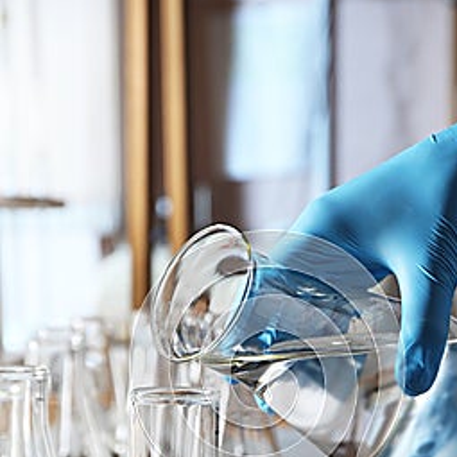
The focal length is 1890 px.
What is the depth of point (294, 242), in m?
0.754
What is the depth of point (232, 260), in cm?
75.0
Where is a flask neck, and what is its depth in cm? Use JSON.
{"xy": [172, 436], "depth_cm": 70.3}
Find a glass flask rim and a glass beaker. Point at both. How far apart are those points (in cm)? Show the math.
Glass flask rim: at (241, 287), depth: about 74.6 cm
Glass beaker: at (318, 352), depth: about 75.0 cm
Offset across the image: about 4.0 cm
Depth offset = 75.0 - 74.6 = 0.4 cm
Distance = sqrt(offset across the image^2 + depth offset^2) = sqrt(4.0^2 + 0.4^2) = 4.0 cm
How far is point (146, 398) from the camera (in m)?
0.712
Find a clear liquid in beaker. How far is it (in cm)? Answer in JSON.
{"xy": [370, 405], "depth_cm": 87.3}
